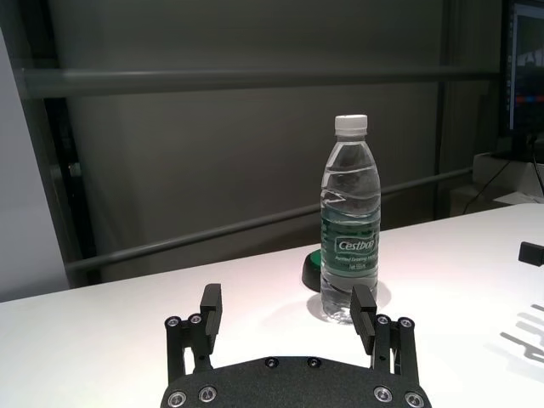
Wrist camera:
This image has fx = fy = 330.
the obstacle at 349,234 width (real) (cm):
6.1
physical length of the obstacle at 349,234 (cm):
22.7
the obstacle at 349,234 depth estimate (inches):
13.4
